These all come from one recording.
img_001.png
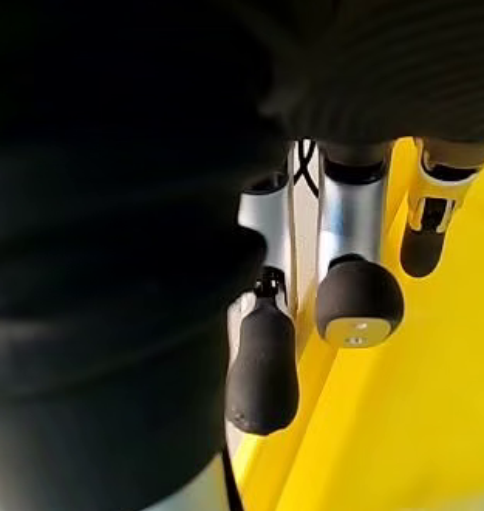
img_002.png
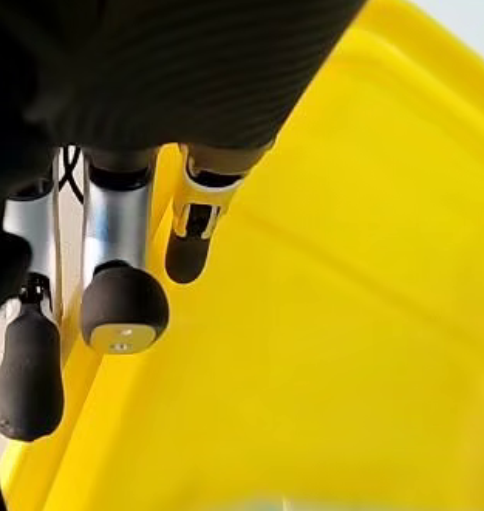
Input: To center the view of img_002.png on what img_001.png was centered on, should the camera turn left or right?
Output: left
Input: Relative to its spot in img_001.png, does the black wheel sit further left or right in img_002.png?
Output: left
